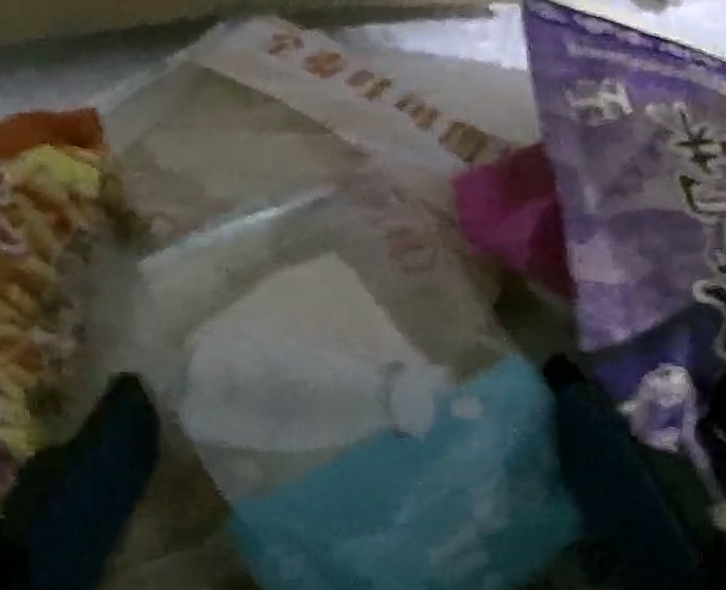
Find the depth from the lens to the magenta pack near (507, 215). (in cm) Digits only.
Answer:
14.4
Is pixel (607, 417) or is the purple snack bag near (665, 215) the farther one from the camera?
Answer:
purple snack bag near (665, 215)
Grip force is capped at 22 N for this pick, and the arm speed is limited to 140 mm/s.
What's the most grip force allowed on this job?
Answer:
The grip force is capped at 22 N.
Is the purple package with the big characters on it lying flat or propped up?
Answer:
propped up
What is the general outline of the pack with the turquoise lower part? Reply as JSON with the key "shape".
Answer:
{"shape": "rectangular"}
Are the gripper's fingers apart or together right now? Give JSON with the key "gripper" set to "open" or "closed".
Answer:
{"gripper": "open"}
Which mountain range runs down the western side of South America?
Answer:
The Andes run down the western side of South America.
